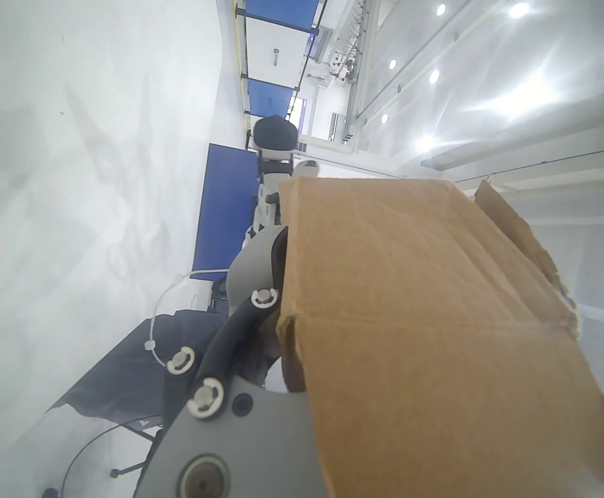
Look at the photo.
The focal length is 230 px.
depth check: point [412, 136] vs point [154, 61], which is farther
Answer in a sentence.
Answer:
It would be point [412, 136].
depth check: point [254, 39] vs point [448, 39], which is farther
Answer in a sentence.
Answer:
It would be point [448, 39].
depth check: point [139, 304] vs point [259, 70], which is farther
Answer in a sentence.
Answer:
It would be point [259, 70].
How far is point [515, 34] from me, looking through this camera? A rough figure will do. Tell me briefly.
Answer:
Estimated at 3.2 m.
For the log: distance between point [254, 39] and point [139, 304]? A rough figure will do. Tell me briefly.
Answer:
approx 4.5 m
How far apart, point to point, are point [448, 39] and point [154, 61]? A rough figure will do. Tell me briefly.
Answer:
Close to 6.2 m.
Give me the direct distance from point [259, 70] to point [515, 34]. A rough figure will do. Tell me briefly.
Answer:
Best guess: 4.4 m.
